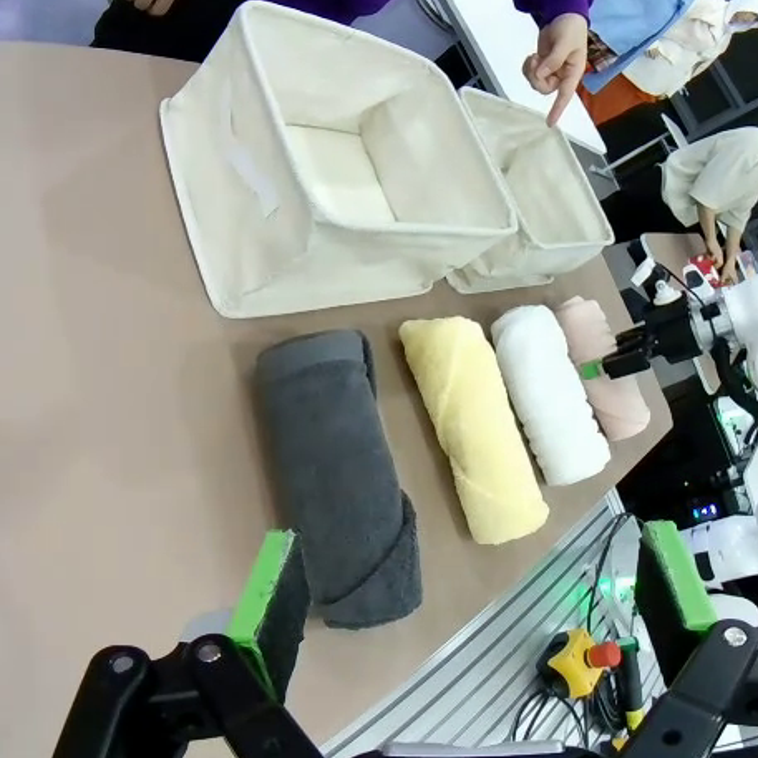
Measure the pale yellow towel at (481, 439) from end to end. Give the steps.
True size: about 21.0 cm
Endpoints: (437, 321), (518, 537)
Apparent size = sqrt((518 - 437)^2 + (537 - 321)^2) = 231 px
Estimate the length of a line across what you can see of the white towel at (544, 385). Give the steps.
True size: about 20.5 cm
Endpoints: (514, 311), (582, 478)
Apparent size = sqrt((582 - 514)^2 + (478 - 311)^2) = 180 px
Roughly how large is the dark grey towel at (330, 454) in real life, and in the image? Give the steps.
True size: about 19.9 cm
Endpoints: (300, 339), (376, 624)
Apparent size = sqrt((376 - 300)^2 + (624 - 339)^2) = 295 px
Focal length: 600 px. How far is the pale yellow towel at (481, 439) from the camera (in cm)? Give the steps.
Depth = focal length * true size / apparent size = 600 * 21.0 / 231 = 54.5 cm
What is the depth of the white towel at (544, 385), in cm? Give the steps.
Depth = focal length * true size / apparent size = 600 * 20.5 / 180 = 68.3 cm
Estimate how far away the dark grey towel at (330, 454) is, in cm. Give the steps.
Depth = focal length * true size / apparent size = 600 * 19.9 / 295 = 40.5 cm
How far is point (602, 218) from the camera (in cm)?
86.3
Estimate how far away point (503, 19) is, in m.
1.35
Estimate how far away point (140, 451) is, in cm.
34.7
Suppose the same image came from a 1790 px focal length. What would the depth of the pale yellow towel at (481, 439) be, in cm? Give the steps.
Depth = focal length * true size / apparent size = 1790 * 21.0 / 231 = 162.7 cm
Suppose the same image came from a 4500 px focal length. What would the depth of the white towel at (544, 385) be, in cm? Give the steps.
Depth = focal length * true size / apparent size = 4500 * 20.5 / 180 = 512.5 cm
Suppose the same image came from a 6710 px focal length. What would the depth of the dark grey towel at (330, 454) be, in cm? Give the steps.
Depth = focal length * true size / apparent size = 6710 * 19.9 / 295 = 452.6 cm
